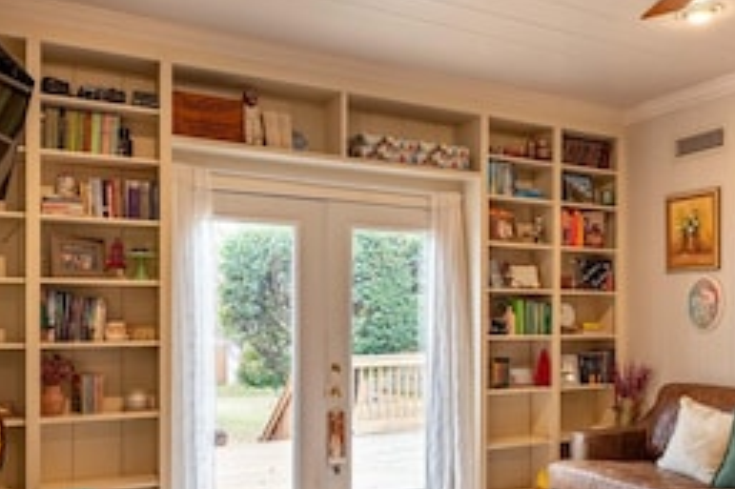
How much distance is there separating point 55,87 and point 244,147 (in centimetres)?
89

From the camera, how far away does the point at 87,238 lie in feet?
12.3

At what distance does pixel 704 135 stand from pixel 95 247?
3493 millimetres

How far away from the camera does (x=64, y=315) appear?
353 cm

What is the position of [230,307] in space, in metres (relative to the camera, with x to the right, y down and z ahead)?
(-0.71, 0.35, 3.99)

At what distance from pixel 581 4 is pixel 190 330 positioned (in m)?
2.32

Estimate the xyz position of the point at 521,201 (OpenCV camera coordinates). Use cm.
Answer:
(98, -25, 475)

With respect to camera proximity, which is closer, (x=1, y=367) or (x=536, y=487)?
(x=1, y=367)

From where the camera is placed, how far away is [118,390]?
374 centimetres

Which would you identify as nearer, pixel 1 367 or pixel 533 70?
pixel 1 367

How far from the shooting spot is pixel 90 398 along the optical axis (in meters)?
3.55

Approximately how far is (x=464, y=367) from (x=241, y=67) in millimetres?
2055

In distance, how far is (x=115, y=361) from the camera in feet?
12.3

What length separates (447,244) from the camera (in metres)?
4.45

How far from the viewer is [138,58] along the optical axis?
3.74 m

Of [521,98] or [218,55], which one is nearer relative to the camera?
[218,55]

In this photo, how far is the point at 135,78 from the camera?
395cm

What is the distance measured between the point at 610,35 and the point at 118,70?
2419 millimetres

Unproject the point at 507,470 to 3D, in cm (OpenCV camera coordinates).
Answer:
(93, 150, 481)

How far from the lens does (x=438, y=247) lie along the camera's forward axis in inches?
175

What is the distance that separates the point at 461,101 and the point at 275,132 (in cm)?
118
